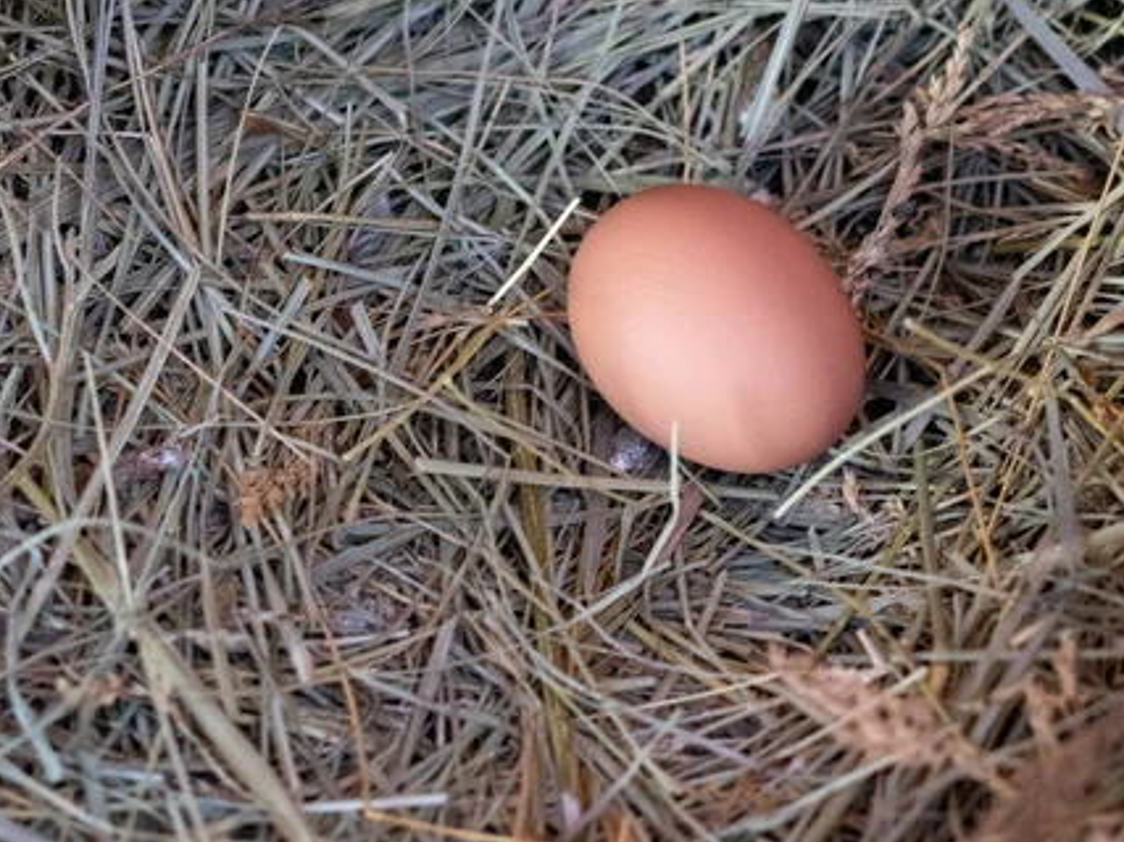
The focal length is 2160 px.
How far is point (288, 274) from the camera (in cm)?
39.2
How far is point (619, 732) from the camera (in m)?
0.348
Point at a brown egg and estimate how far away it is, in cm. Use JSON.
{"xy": [717, 330], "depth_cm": 35.7}
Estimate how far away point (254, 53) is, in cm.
40.6
